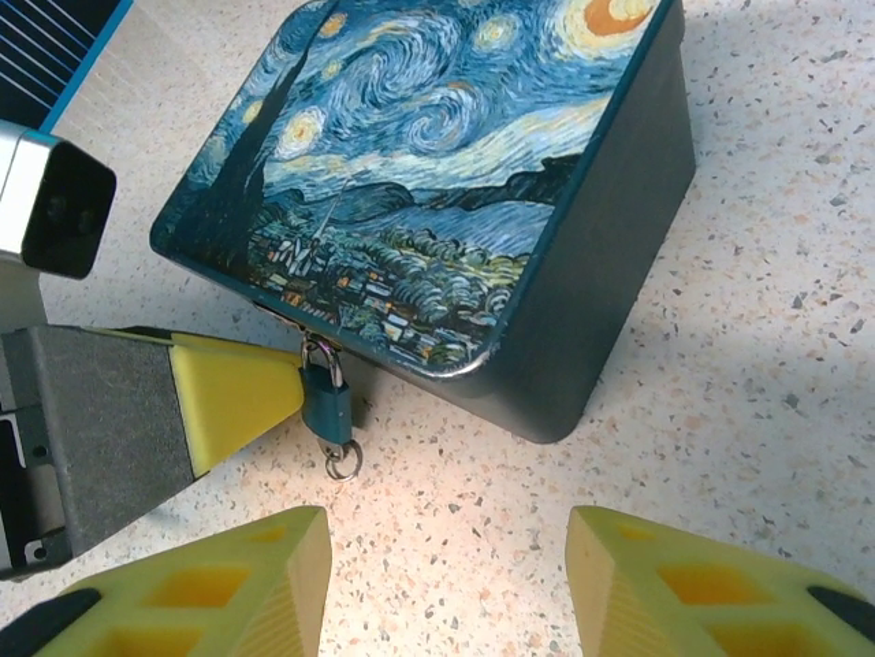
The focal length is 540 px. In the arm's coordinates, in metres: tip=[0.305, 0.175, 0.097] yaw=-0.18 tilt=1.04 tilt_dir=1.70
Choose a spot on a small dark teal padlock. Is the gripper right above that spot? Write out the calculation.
Small dark teal padlock: pixel (326, 414)
Going straight down, the gripper lands at: (578, 572)
Error right in the picture: about -0.081 m
Error up in the picture: about 0.055 m
Picture right, in the arm's axes = (cos(yaw), sin(yaw)) = (cos(-0.18), sin(-0.18)) = (0.984, -0.179)
Picture up, in the arm's axes = (-sin(yaw), cos(yaw)) = (0.179, 0.984)
Move = error right * picture right + error up * picture up = -0.081 * (0.984, -0.179) + 0.055 * (0.179, 0.984) = (-0.070, 0.069) m
New position = tip + move = (0.305, 0.175) + (-0.070, 0.069) = (0.235, 0.244) m
Distance to move = sqrt((-0.070)^2 + 0.069^2) = 0.098 m
Lined up (within 0.02 m)? 0.098 >= 0.02, so no
